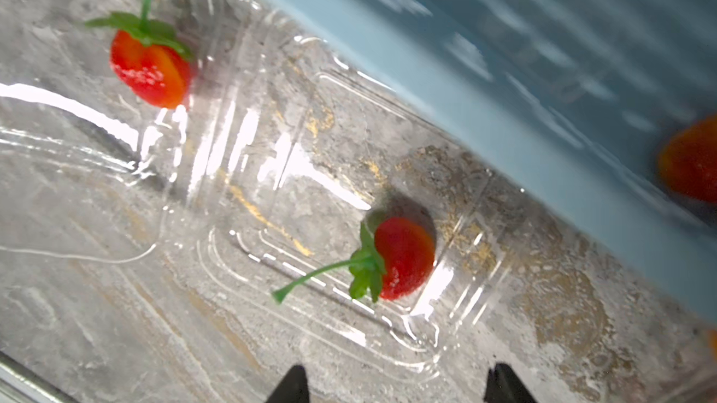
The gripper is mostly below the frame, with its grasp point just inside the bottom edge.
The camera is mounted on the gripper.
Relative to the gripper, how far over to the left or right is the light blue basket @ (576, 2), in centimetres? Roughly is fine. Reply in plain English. The horizontal offset in the image from the tool tip to the light blue basket @ (576, 2) is 5 centimetres right.
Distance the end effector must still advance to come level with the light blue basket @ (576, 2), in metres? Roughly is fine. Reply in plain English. To be level with the light blue basket @ (576, 2), the gripper must still advance 0.06 metres.
